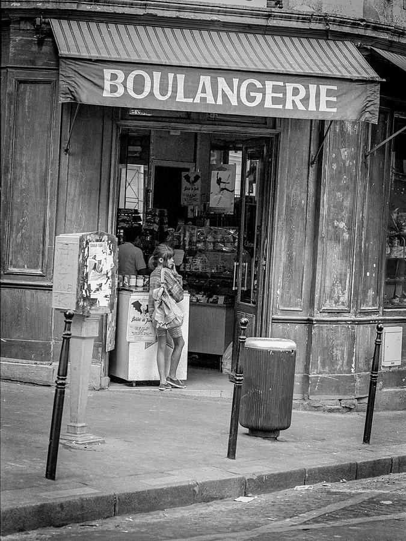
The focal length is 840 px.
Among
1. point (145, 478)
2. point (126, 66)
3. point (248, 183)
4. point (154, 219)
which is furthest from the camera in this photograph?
point (154, 219)

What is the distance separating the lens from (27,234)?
10.3 meters

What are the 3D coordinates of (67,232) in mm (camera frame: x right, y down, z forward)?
(-1676, -464, 10391)

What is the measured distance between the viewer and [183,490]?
6.46 meters

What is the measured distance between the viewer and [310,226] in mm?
10797

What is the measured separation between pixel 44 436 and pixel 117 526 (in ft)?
6.61

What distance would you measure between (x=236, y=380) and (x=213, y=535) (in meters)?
2.03

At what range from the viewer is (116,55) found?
9.38 meters

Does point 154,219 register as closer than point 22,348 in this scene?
No

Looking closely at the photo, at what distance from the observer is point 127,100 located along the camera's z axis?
30.5 ft

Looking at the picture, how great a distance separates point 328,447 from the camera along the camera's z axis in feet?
28.1

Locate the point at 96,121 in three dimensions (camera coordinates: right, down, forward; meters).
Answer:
(-1.31, -1.84, 10.36)

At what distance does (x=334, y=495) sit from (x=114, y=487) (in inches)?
81.0

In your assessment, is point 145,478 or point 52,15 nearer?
point 145,478

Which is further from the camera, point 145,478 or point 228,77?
point 228,77

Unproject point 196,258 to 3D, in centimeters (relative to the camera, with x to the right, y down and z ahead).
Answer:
(-10, -20, 1336)

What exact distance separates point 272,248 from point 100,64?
3203mm

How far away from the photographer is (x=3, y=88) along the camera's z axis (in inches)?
413

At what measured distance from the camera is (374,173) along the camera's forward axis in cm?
1123

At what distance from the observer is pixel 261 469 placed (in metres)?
7.22

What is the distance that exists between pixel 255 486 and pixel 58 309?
228cm

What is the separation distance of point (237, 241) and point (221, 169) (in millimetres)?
2423

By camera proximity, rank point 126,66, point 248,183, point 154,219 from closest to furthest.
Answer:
point 126,66, point 248,183, point 154,219
